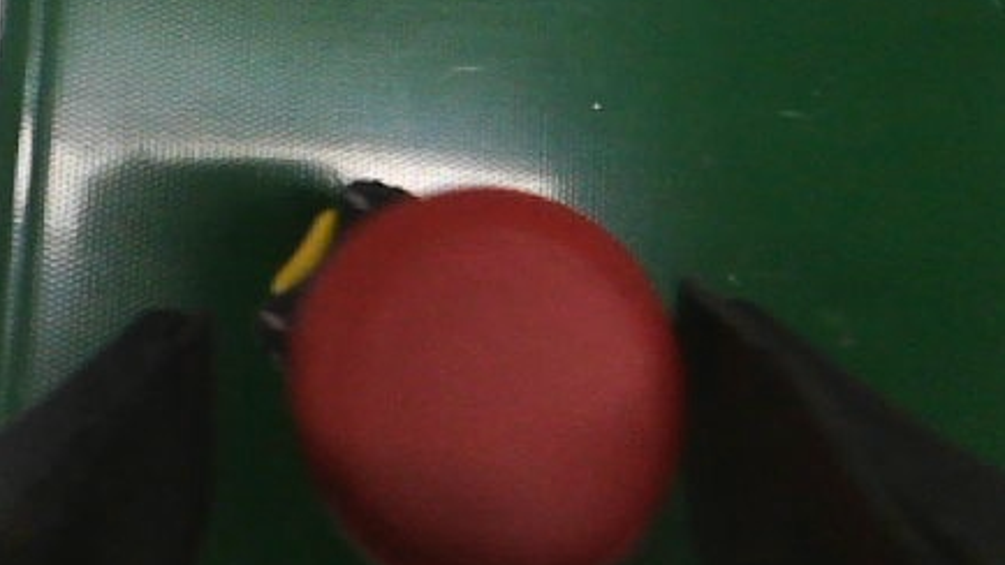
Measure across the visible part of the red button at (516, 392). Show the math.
Physical size ≈ 3.8 cm
Edge pixels: (301, 436), (678, 360)
Size in the image = √((678 − 301)² + (436 − 360)²) = 385 px
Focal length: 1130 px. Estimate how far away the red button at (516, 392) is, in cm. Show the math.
Depth = focal length × physical size / size in the image = 1130 × 3.8 / 385 = 11.2 cm
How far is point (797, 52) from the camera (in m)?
0.20
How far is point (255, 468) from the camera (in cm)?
17.8
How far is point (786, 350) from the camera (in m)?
0.10
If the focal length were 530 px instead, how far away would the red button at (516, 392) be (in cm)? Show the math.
Depth = focal length × physical size / size in the image = 530 × 3.8 / 385 = 5.2 cm
